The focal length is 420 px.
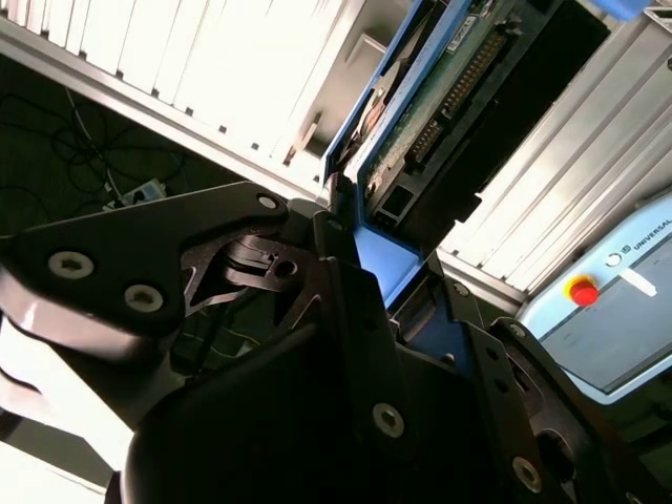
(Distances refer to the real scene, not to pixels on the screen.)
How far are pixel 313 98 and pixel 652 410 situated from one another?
2.162 metres

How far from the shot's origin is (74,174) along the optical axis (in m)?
1.364

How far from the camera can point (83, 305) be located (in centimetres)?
6.4

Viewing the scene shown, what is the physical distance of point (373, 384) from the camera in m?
0.073

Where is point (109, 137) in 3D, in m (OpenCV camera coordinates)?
(-0.712, -0.357, 1.304)

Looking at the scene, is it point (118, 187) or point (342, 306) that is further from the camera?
point (118, 187)

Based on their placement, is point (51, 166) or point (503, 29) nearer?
point (503, 29)

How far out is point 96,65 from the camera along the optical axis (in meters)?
0.431

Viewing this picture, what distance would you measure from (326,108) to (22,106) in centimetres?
129.5

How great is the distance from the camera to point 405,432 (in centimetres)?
6.8

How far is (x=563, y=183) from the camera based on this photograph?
0.475 metres

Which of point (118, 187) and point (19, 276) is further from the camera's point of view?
point (118, 187)

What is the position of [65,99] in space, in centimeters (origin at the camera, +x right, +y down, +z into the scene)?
(-81.8, -45.8, 125.0)

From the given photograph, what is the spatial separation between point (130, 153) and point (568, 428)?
4.805 ft

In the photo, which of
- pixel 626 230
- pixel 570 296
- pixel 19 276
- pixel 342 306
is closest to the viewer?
pixel 19 276

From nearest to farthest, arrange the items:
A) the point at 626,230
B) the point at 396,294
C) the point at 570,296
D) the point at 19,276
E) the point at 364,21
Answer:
the point at 19,276 < the point at 396,294 < the point at 364,21 < the point at 626,230 < the point at 570,296

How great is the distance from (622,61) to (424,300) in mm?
432

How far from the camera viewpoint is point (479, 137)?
0.114m

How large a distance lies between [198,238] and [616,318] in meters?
0.595

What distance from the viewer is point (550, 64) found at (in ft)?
0.338

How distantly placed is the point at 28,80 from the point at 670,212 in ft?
5.159

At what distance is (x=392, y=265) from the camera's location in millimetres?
132

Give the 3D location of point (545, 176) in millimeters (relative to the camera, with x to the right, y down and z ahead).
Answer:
(241, -83, 472)
